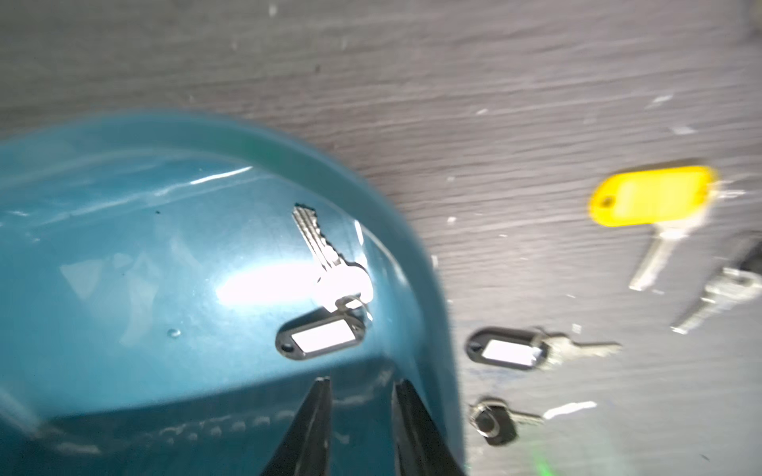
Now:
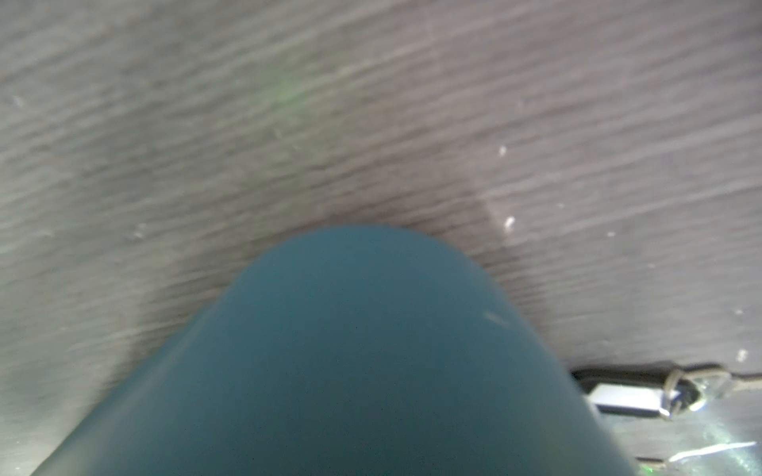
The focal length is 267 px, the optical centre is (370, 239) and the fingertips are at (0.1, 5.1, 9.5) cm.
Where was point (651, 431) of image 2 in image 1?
[531, 388]
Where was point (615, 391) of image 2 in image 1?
[501, 347]
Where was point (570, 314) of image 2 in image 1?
[483, 286]
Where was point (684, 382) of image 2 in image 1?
[543, 343]
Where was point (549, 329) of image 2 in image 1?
[470, 295]
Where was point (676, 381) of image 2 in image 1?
[539, 342]
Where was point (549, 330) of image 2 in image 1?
[470, 296]
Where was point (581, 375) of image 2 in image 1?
[482, 332]
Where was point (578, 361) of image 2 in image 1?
[484, 322]
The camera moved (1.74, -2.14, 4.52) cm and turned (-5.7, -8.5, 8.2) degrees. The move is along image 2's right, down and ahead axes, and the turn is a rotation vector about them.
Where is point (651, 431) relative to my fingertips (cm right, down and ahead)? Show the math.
Match in image 1: (531, 388)
Lens distortion: small
Corrected for the turn = (531, 388) rotated by (5.7, 8.5, -8.2) degrees = (601, 341)
Shift in y = 341 - 431 = -90 px
Pixels from centre = 341 - 239 = 102 px
Depth = (focal length * move down - pixels from centre * move ahead) / shift = (267 * (-2.14) - 102 * 4.52) / (-90) = (-571.38 - 461.04) / (-90) = -1032.42 / (-90) = 11.5 cm
Right of the camera ≈ 12.2 cm
Down from the camera ≈ 7.8 cm
Offset = (right, down, depth) - fingertips = (12.2, 7.8, 11.5) - (0.1, 5.1, 9.5) = (12.1, 2.7, 2.0) cm
Between the fingers? no
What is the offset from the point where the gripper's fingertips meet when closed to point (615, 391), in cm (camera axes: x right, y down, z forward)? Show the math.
Match in image 1: (501, 347)
Lens distortion: small
Corrected for the turn = (501, 347) rotated by (5.7, 8.5, -8.2) degrees = (562, 302)
Shift in y = 302 - 391 = -89 px
Pixels from centre = 302 - 239 = 63 px
Depth = (focal length * move down - pixels from centre * move ahead) / shift = (267 * (-2.14) - 63 * 4.52) / (-89) = (-571.38 - 284.76) / (-89) = -856.14 / (-89) = 9.6 cm
Right of the camera ≈ 8.9 cm
Down from the camera ≈ 5.1 cm
Offset = (right, down, depth) - fingertips = (8.9, 5.1, 9.6) - (0.1, 5.1, 9.5) = (8.8, 0.0, 0.1) cm
Between the fingers? no
